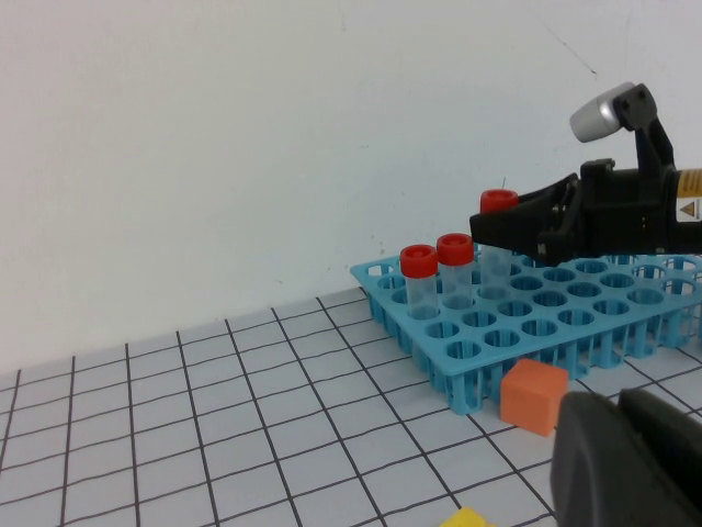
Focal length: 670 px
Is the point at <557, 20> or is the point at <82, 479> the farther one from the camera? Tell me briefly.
The point at <557, 20> is more distant.

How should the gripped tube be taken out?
Keep a gentle grip and lift it straight up so it clears its hole without tipping the others.

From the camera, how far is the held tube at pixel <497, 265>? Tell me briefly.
It's roughly 21.5 in from the lens.

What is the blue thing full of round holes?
It is a rack for holding tubes.

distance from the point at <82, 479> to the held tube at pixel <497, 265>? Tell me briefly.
13.8 in

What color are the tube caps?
Red.

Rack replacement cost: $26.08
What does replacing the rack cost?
$26.08

